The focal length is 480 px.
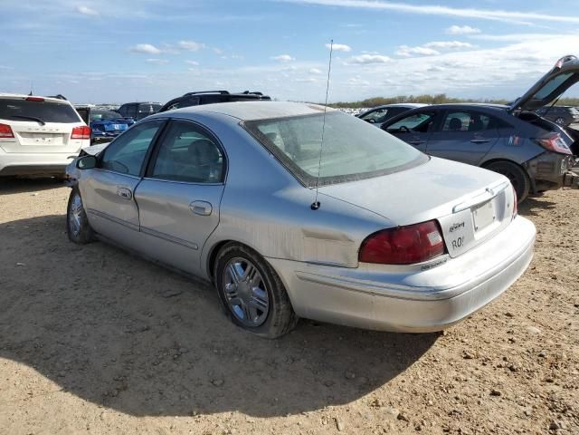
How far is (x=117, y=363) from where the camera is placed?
3.02m

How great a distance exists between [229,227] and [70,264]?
7.75 ft

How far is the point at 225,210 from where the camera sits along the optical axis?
10.3 feet

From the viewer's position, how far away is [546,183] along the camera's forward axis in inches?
261

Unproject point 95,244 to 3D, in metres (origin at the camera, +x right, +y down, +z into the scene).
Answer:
(-2.11, 0.29, 5.22)

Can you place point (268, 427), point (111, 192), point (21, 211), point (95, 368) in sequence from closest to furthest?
point (268, 427), point (95, 368), point (111, 192), point (21, 211)

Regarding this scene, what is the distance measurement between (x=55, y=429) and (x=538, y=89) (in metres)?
6.72

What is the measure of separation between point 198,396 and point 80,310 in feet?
5.04

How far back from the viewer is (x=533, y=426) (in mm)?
2404

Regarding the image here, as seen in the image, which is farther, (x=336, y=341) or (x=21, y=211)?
(x=21, y=211)

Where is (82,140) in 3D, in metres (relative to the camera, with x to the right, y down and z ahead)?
(-3.73, -1.40, 8.69)

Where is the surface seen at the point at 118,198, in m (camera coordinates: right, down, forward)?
(-1.50, -0.16, 4.23)

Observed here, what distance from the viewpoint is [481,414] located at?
2496 millimetres

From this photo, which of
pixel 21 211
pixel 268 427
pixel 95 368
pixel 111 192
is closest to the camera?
pixel 268 427

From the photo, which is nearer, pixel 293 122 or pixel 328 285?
pixel 328 285

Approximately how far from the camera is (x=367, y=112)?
12633 mm

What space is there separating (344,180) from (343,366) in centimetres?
115

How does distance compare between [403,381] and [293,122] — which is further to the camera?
[293,122]

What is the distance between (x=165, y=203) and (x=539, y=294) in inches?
120

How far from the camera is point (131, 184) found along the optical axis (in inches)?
160

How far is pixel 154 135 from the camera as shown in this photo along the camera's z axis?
4.00m

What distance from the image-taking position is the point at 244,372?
291 centimetres

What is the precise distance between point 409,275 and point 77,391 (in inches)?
78.0
